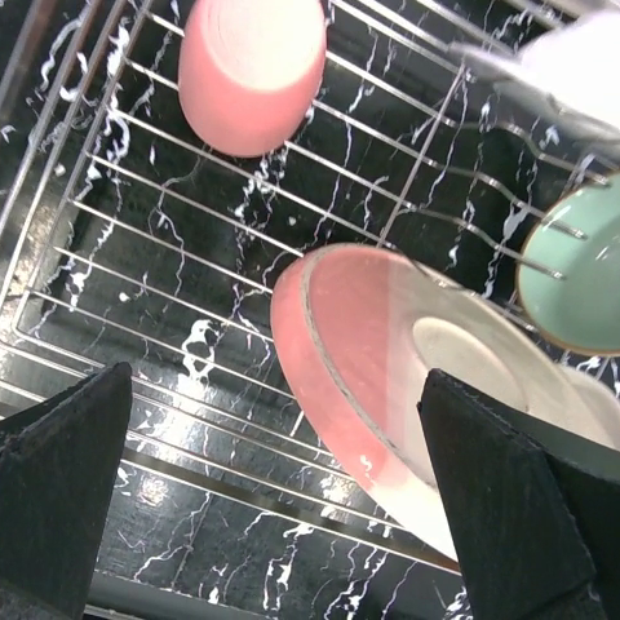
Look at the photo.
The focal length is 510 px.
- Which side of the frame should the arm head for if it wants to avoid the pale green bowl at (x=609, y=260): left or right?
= left
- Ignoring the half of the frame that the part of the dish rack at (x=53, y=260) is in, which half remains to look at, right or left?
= right
